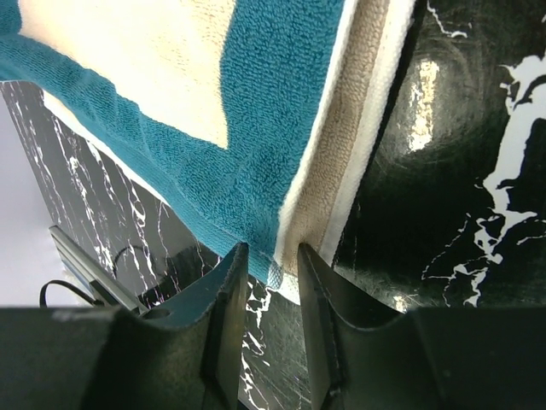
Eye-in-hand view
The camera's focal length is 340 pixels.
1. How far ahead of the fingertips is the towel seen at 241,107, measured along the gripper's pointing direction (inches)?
1.4in
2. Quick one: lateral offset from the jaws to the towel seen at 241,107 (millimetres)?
left by 12mm
